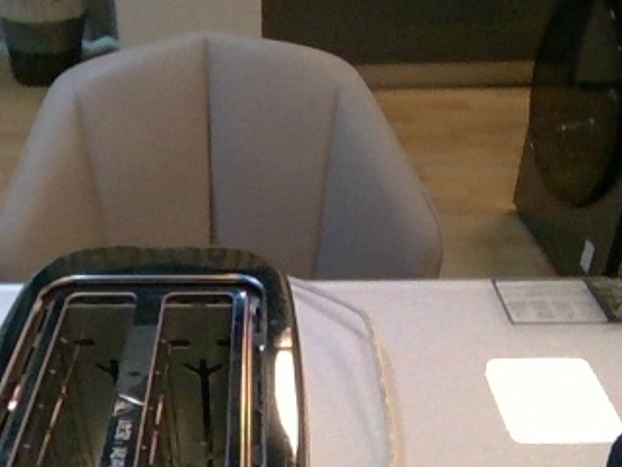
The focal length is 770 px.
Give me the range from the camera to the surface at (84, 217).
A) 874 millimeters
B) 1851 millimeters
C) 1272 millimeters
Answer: A
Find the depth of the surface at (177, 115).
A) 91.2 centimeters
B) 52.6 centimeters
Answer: A
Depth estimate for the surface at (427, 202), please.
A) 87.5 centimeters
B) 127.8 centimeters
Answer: A
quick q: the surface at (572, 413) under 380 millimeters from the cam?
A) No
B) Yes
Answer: A
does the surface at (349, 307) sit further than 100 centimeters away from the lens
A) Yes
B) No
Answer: B
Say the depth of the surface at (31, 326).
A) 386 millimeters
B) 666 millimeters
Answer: A
